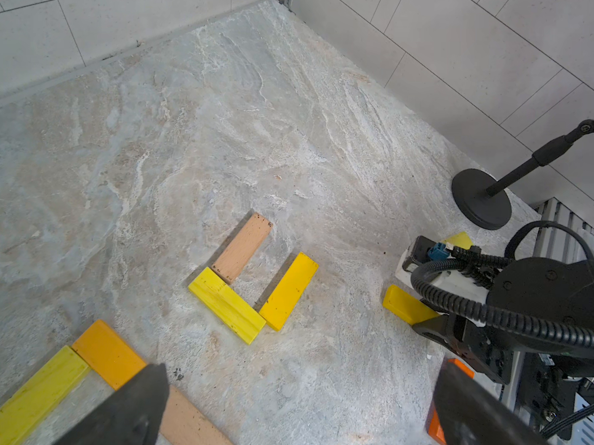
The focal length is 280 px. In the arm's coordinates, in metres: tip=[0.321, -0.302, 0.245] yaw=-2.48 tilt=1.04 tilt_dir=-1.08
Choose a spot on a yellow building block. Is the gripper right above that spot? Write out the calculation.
Yellow building block: pixel (44, 398)
Going straight down, the gripper lands at: (240, 388)
Gap right in the image: about -0.162 m
Gap up in the image: about -0.008 m
Image right, in the arm's axes = (cos(yaw), sin(yaw)) = (cos(-2.48), sin(-2.48)) = (-0.789, -0.614)
Image up, in the arm's axes = (-sin(yaw), cos(yaw)) = (0.614, -0.789)
Move = gap right * image right + gap up * image up = -0.162 * (-0.789, -0.614) + (-0.008) * (0.614, -0.789) = (0.123, 0.106) m
Goal = tip + move = (0.321, -0.302) + (0.123, 0.106) = (0.444, -0.196) m
Distance to move = sqrt(0.123^2 + 0.106^2) = 0.162 m
Lined up (within 0.02 m)? 0.162 >= 0.02, so no
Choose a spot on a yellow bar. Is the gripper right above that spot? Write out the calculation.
Yellow bar: pixel (406, 307)
Going straight down, the gripper lands at: (240, 388)
Gap right in the image: about 0.206 m
Gap up in the image: about 0.084 m
Image right, in the arm's axes = (cos(yaw), sin(yaw)) = (cos(-2.48), sin(-2.48)) = (-0.789, -0.614)
Image up, in the arm's axes = (-sin(yaw), cos(yaw)) = (0.614, -0.789)
Move = gap right * image right + gap up * image up = 0.206 * (-0.789, -0.614) + 0.084 * (0.614, -0.789) = (-0.111, -0.193) m
Goal = tip + move = (0.321, -0.302) + (-0.111, -0.193) = (0.210, -0.495) m
Distance to move = sqrt((-0.111)^2 + (-0.193)^2) = 0.223 m
Lined up (within 0.02 m)? 0.223 >= 0.02, so no
